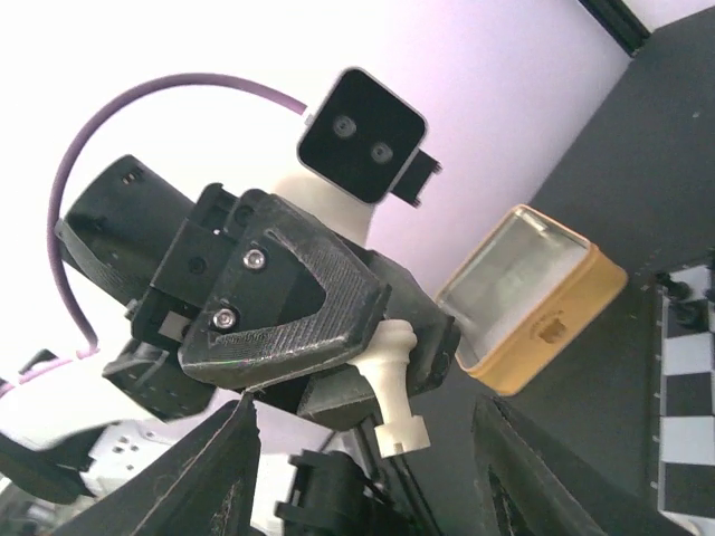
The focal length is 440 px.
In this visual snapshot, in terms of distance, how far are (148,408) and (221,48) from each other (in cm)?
53.1

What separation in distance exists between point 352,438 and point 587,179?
0.508 meters

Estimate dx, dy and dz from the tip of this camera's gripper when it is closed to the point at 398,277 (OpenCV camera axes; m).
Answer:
(0.011, -0.031, 0.042)

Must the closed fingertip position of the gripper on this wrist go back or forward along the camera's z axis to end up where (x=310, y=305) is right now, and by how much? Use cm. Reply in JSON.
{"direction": "forward", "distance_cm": 5.2}

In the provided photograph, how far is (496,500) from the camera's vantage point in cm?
8.1

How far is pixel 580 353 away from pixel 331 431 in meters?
0.473

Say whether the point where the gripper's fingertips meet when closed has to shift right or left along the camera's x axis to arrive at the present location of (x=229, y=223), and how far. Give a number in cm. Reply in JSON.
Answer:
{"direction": "left", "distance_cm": 4.6}

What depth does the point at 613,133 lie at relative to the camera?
58.6 centimetres

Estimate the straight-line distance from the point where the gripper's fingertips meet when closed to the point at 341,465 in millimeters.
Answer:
361

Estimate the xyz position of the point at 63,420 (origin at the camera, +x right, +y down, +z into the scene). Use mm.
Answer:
(-238, 124, 354)

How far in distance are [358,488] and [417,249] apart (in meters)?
0.404

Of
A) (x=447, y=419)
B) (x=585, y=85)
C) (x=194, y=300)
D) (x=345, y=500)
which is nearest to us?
(x=194, y=300)

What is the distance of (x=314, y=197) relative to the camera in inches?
7.26

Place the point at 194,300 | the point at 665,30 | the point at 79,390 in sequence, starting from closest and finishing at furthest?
1. the point at 194,300
2. the point at 79,390
3. the point at 665,30

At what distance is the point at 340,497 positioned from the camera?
39.9cm

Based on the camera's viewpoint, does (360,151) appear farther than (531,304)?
No

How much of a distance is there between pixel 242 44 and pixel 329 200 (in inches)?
21.58

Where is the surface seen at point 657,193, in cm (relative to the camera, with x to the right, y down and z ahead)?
(32.1, -8.0, 45.6)

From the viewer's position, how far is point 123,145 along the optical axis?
0.620 m

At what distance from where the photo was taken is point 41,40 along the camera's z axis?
586 mm

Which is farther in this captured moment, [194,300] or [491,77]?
[491,77]

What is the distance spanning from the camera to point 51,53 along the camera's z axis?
0.590 m

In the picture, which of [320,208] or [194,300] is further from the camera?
[320,208]

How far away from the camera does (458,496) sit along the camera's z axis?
0.443m

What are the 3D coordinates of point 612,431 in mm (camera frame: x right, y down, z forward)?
(208, 130, 346)

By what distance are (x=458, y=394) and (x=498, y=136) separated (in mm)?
423

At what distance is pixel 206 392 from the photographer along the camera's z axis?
259 millimetres
